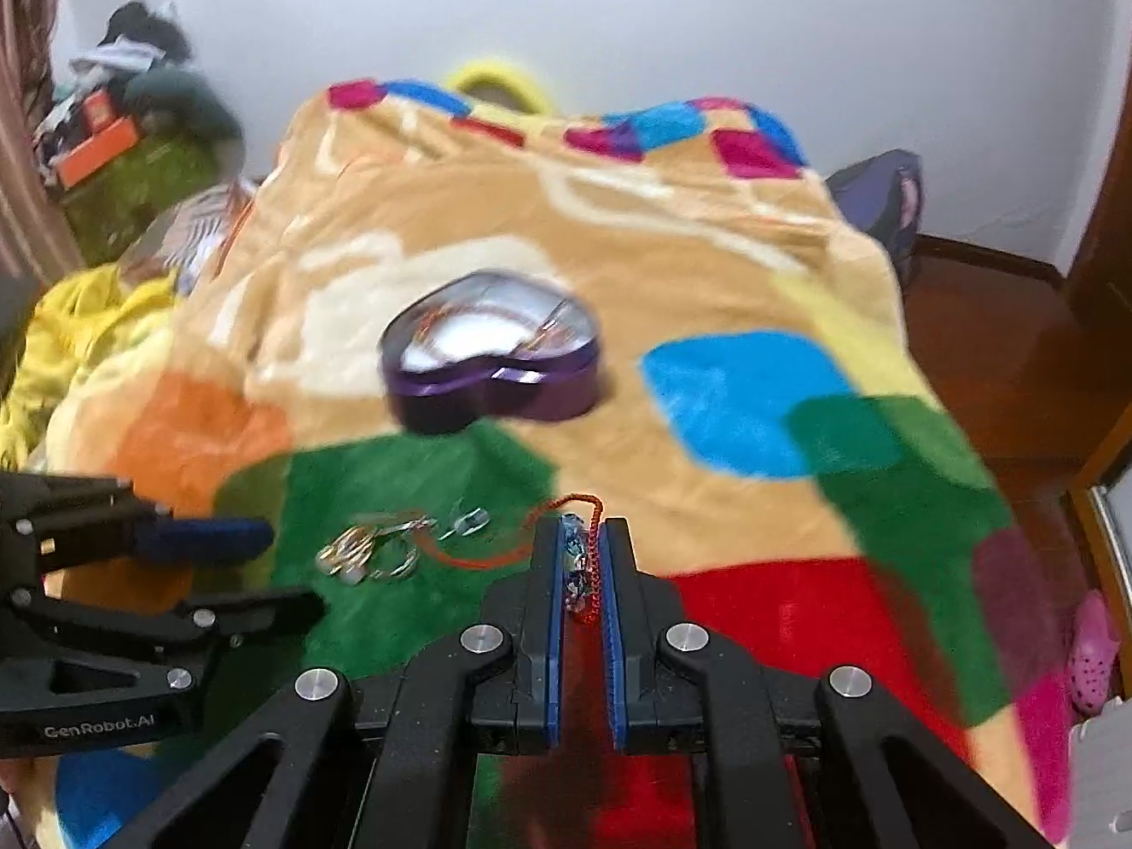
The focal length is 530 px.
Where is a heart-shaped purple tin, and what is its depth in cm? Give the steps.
Position in the image: (519, 370)
Edge pixels: (380, 361), (598, 336)
Span in the image = sqrt((598 - 380)^2 + (361 - 336)^2) = 219 px
Actual span: about 9.7 cm
Depth = focal length * actual span / span in the image = 530 * 9.7 / 219 = 23.5 cm
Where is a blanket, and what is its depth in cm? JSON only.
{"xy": [784, 467], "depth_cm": 20.2}
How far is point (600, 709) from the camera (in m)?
0.14
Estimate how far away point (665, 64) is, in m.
1.17
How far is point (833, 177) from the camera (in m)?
1.25
